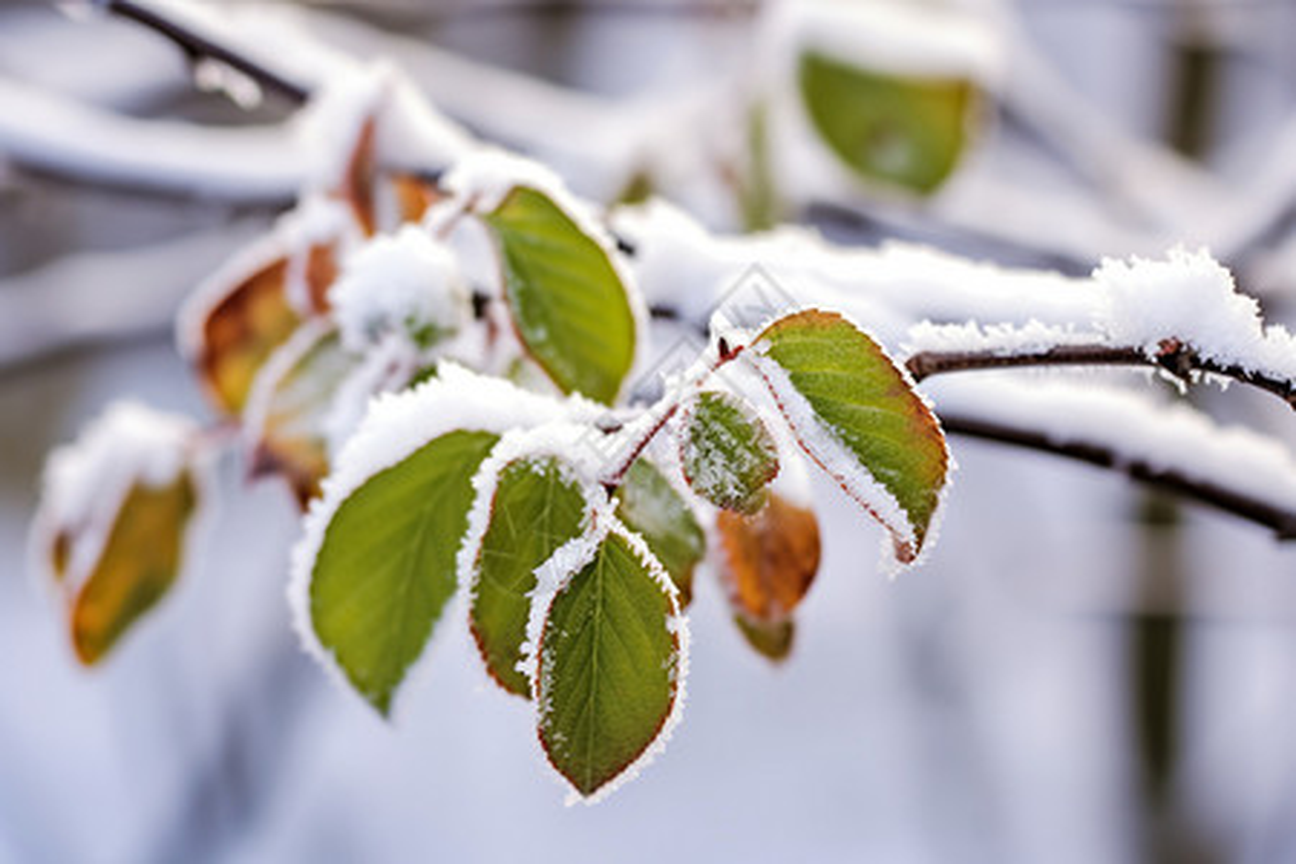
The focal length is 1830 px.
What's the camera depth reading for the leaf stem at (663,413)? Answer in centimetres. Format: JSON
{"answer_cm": 23.5}
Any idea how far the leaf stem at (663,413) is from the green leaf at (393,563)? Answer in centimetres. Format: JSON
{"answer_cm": 5.2}
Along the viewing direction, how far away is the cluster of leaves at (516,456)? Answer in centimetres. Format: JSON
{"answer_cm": 23.7}
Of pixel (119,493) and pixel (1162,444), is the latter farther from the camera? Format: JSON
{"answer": false}
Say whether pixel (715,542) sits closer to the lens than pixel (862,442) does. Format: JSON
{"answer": false}
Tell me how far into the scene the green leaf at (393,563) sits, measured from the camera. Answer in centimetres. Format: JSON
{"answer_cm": 26.3}
